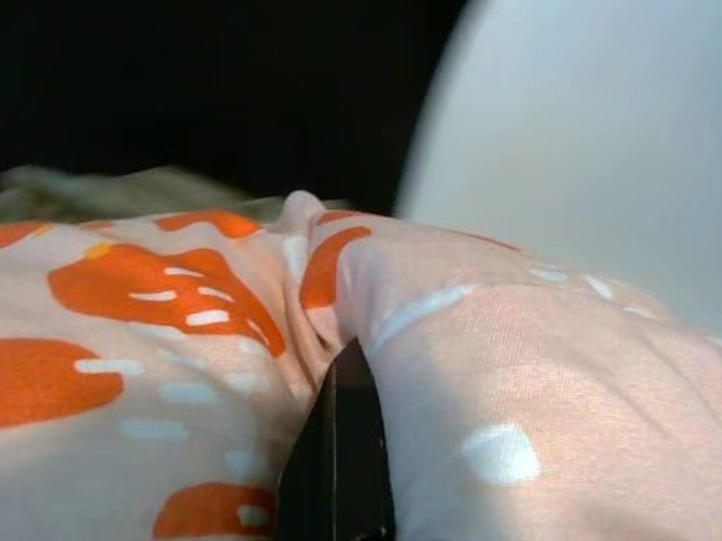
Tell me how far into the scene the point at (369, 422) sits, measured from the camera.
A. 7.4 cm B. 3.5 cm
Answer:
A
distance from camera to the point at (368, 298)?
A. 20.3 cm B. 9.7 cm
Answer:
B
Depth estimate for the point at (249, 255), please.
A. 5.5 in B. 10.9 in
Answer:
A
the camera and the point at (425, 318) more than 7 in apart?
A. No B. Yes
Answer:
A
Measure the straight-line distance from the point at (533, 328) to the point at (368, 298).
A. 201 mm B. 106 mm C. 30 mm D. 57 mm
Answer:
C
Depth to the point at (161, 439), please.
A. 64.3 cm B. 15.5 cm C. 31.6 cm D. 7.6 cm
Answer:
D
